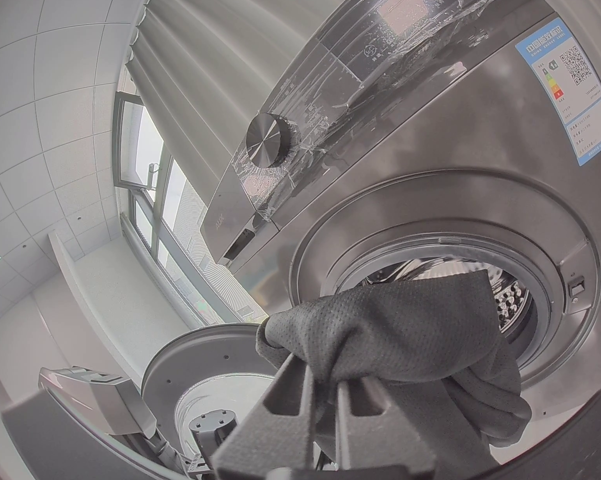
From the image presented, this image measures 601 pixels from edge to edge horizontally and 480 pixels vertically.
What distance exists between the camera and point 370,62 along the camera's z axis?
117 millimetres

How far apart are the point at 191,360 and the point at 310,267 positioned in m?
0.26

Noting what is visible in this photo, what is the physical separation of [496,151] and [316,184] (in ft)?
0.54

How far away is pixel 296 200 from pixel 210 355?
0.956ft

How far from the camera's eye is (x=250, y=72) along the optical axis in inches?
26.45

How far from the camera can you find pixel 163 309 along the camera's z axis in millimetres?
2984

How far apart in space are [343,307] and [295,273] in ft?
0.78

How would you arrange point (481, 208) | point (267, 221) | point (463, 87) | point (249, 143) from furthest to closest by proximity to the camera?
1. point (267, 221)
2. point (249, 143)
3. point (481, 208)
4. point (463, 87)

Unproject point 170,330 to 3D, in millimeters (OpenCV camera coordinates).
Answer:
(-2123, 1476, 2859)

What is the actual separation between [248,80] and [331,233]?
0.84m

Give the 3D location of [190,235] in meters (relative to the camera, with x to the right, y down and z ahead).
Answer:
(-1.265, -0.048, 2.187)

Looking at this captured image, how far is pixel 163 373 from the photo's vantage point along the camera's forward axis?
0.937 feet

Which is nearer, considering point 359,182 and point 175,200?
point 359,182

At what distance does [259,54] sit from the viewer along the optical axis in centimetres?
61.6

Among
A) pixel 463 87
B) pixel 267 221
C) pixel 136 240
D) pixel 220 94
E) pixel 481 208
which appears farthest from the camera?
pixel 136 240

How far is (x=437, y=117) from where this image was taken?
11.8 cm

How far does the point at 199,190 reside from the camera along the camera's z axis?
116.2 centimetres

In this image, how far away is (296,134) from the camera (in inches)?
7.17

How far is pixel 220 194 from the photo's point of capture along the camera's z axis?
30.5 centimetres

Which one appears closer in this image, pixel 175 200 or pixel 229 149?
pixel 229 149

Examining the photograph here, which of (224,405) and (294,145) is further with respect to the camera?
(224,405)

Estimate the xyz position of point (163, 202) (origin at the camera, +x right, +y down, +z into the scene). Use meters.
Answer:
(-1.632, -0.434, 2.159)

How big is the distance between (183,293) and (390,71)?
3635 mm
